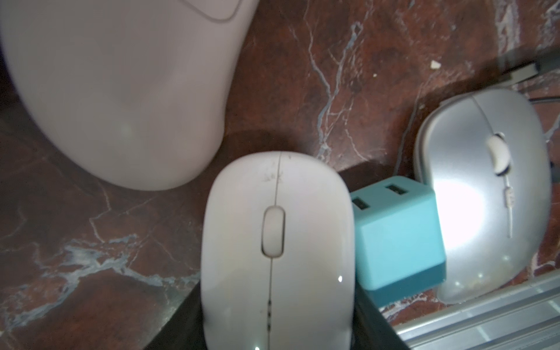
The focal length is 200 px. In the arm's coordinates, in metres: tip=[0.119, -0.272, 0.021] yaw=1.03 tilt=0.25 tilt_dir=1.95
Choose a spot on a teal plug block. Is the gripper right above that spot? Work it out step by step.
Teal plug block: pixel (399, 241)
Going straight down, the gripper lands at: (274, 265)
Error right in the picture ≈ 0.050 m
Error up in the picture ≈ 0.026 m
Picture right, in the arm's axes = (cos(yaw), sin(yaw)) = (cos(1.03), sin(1.03)) = (0.515, 0.857)
Picture up, in the arm's axes = (-sin(yaw), cos(yaw)) = (-0.857, 0.515)
Move = error right × picture right + error up × picture up = 0.050 × (0.515, 0.857) + 0.026 × (-0.857, 0.515) = (0.003, 0.056) m
New position = tip + move = (0.119, -0.272) + (0.003, 0.056) = (0.122, -0.216) m
Length of the move = √(0.003² + 0.056²) = 0.056 m
Lined up (within 0.02 m)? 0.056 ≥ 0.02, so no
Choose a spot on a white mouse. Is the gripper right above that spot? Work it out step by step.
White mouse: pixel (278, 270)
Going straight down, the gripper lands at: (274, 265)
Error right in the picture ≈ -0.003 m
Error up in the picture ≈ 0.026 m (as if seen from straight overhead; perspective puts the point's pixel below the landing spot)
Picture right, in the arm's axes = (cos(yaw), sin(yaw)) = (cos(1.03), sin(1.03)) = (0.515, 0.857)
Picture up, in the arm's axes = (-sin(yaw), cos(yaw)) = (-0.857, 0.515)
Move = error right × picture right + error up × picture up = -0.003 × (0.515, 0.857) + 0.026 × (-0.857, 0.515) = (-0.024, 0.011) m
New position = tip + move = (0.119, -0.272) + (-0.024, 0.011) = (0.095, -0.261) m
Length of the move = √((-0.024)² + 0.011²) = 0.026 m
Lined up (within 0.02 m)? 0.026 ≥ 0.02, so no
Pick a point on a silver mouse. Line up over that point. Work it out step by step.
Silver mouse: pixel (481, 156)
Going straight down, the gripper lands at: (274, 265)
Error right in the picture ≈ 0.087 m
Error up in the picture ≈ 0.058 m
Picture right, in the arm's axes = (cos(yaw), sin(yaw)) = (cos(1.03), sin(1.03)) = (0.515, 0.857)
Picture up, in the arm's axes = (-sin(yaw), cos(yaw)) = (-0.857, 0.515)
Move = error right × picture right + error up × picture up = 0.087 × (0.515, 0.857) + 0.058 × (-0.857, 0.515) = (-0.005, 0.104) m
New position = tip + move = (0.119, -0.272) + (-0.005, 0.104) = (0.114, -0.168) m
Length of the move = √((-0.005)² + 0.104²) = 0.104 m
Lined up already (within 0.02 m)? 0.104 ≥ 0.02, so no
